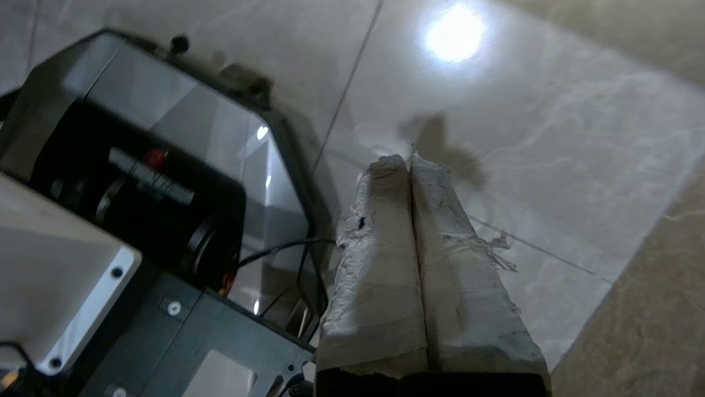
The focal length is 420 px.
Find the distance between the surface at [648, 52] and the surface at [593, 79].
Options: 1.9 in | 3.3 in | 1.1 in
Answer: 3.3 in
What's the camera depth reading for the surface at [319, 119]?
Options: 12.2 in | 29.3 in | 18.9 in
Answer: 29.3 in
Pick the farther one: the surface at [149, 182] or the surface at [400, 51].
Options: the surface at [400, 51] | the surface at [149, 182]
Answer: the surface at [400, 51]
Need depth of the surface at [599, 122] from the camera.
Options: 11.7 in | 17.3 in | 25.5 in
Answer: 25.5 in
how far is it the surface at [599, 122] to the surface at [400, 51]
Options: 13.3 in | 25.2 in
Answer: 13.3 in
Less than 10 in between the lens and the surface at [593, 79]?
Options: No | Yes
Answer: No
Is the surface at [648, 52] out past 10 in from the camera?
Options: Yes | No
Answer: Yes
Given 40 in, is the surface at [598, 380] nearer the camera than that?
Options: No | Yes
Answer: Yes
